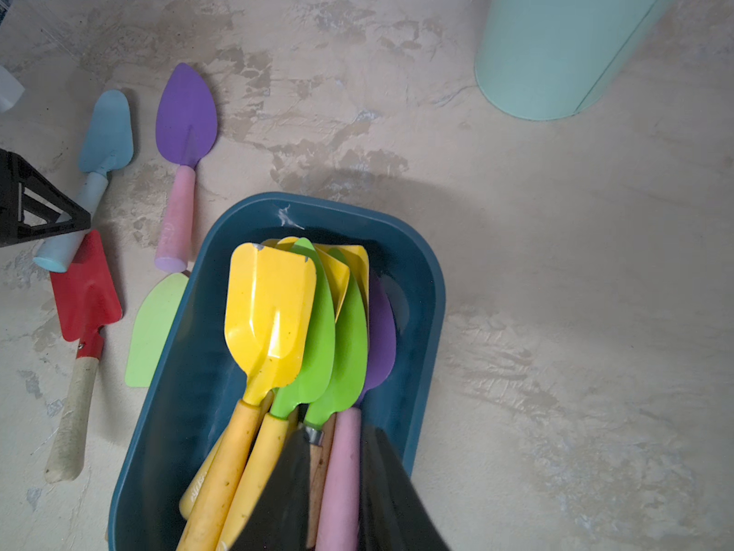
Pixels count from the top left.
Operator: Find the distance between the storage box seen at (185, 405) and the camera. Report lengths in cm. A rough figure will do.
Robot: 21 centimeters.
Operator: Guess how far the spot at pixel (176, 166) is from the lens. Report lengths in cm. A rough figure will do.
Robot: 31 centimeters.
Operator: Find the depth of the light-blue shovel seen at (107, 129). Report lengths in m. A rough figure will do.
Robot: 0.31 meters.
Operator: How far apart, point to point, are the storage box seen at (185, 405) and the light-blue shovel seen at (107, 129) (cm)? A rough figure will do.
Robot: 31 centimeters.
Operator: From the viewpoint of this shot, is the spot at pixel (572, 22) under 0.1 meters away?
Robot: No.
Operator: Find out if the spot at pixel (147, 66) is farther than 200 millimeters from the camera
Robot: Yes.
